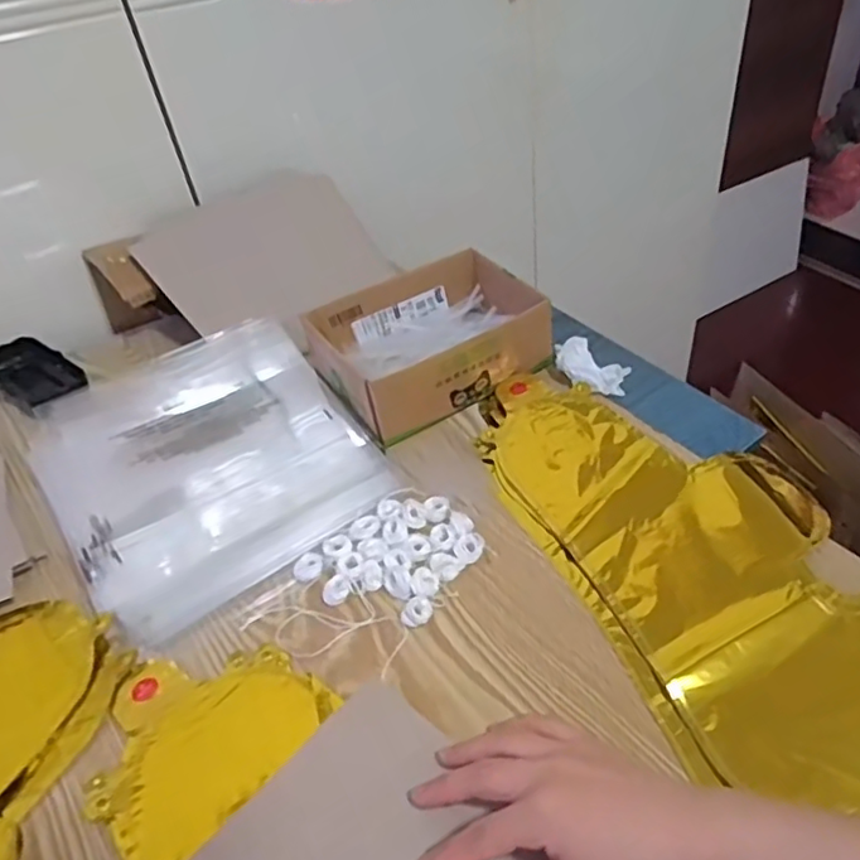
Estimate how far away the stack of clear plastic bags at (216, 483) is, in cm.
56.2
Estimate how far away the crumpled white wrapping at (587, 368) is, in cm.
64.0
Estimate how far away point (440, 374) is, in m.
0.60
